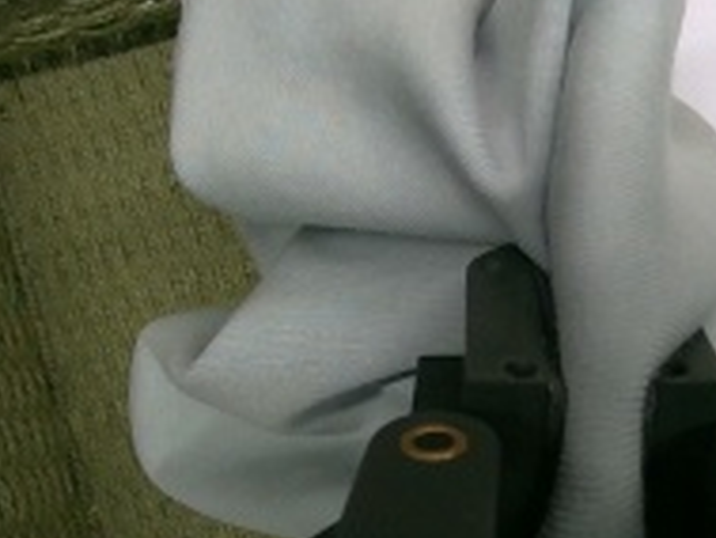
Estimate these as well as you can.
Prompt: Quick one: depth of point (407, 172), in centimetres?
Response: 11.3

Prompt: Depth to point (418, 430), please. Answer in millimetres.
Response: 75

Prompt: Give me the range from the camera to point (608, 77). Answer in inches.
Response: 3.5

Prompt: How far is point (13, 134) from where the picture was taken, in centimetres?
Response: 44.0

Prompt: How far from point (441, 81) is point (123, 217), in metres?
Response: 0.351

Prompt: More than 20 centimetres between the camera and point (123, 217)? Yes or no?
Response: Yes.

